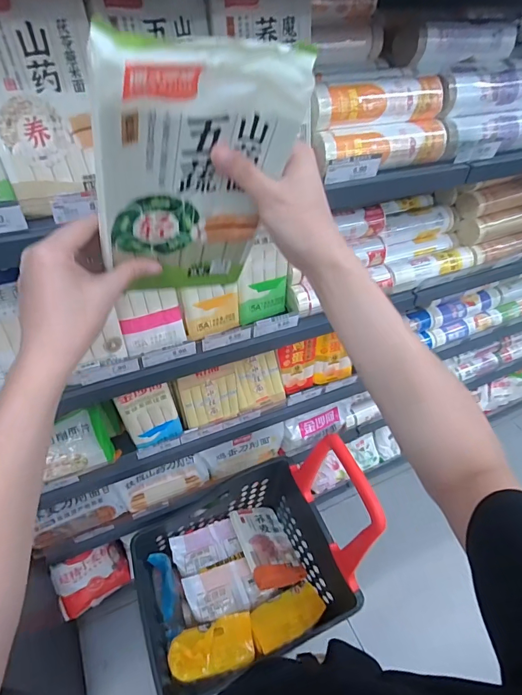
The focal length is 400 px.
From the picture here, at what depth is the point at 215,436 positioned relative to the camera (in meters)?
1.04

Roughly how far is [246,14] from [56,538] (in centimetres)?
121.0

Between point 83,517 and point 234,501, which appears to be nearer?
point 83,517

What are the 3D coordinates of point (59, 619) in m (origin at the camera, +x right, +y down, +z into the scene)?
(-0.602, 0.814, 1.209)

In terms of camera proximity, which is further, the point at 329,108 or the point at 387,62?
the point at 387,62

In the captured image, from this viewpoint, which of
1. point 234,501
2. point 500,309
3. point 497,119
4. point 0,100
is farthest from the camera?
point 500,309

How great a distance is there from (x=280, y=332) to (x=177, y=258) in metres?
0.49

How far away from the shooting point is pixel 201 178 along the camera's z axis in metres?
0.30

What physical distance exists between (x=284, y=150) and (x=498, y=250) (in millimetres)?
938

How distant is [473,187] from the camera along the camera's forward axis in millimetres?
967

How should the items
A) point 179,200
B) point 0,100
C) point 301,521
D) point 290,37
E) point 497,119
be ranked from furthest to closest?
point 301,521 > point 497,119 > point 290,37 > point 0,100 > point 179,200

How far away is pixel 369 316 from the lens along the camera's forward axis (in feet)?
1.14

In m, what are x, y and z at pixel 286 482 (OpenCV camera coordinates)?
(0.071, 0.370, 1.108)

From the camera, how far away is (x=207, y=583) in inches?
40.05

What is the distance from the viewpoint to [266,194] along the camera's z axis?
0.31m

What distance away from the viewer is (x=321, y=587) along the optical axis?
1.02 m

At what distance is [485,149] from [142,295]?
686 mm

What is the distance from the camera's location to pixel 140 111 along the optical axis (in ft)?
0.80

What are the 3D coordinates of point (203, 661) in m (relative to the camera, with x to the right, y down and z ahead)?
(-0.122, 0.670, 0.861)

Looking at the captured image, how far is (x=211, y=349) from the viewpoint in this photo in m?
0.79

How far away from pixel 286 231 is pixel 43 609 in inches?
53.80

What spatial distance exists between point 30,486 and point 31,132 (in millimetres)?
411

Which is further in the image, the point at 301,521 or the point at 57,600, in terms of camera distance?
the point at 57,600
